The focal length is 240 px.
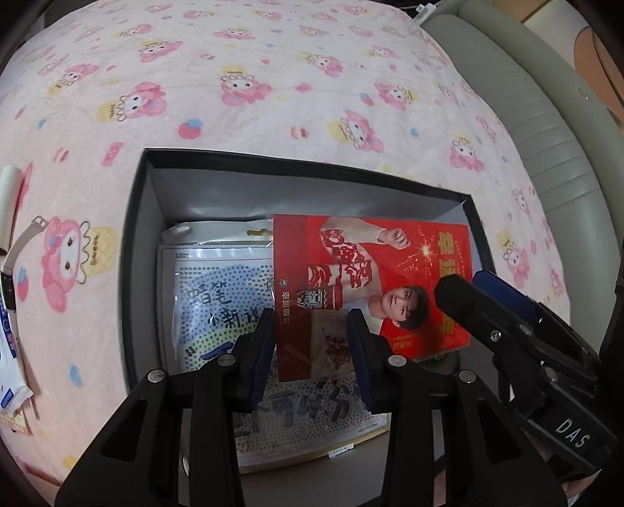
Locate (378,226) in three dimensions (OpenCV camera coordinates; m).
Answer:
(0.039, -0.017, 0.134)

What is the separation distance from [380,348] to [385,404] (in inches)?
1.02

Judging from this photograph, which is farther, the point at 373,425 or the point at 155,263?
the point at 373,425

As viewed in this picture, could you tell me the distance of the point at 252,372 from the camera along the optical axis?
7.4cm

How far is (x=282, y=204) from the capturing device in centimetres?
18.3

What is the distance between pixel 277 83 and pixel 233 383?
1.231 ft

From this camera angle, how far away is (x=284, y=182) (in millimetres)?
155

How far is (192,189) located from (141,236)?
0.164ft

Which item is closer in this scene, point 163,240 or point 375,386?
point 375,386

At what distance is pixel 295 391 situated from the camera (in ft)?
0.50

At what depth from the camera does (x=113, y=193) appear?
16.2cm

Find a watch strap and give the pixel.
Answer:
(23, 242)

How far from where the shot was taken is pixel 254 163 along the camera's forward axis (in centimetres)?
13.2

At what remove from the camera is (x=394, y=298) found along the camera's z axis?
0.435 ft

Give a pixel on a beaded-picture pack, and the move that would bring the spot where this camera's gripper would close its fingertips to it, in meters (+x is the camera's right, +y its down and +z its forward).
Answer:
(211, 304), offset (-0.068, 0.000, 0.022)

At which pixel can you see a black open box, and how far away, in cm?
[135, 250], 9.8 cm

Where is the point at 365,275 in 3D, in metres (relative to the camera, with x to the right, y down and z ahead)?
(0.030, 0.012, 0.130)

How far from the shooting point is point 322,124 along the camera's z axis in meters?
0.29

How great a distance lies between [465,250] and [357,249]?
0.09 m

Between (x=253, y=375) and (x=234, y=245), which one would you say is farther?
(x=234, y=245)

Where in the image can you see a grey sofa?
[546,117]
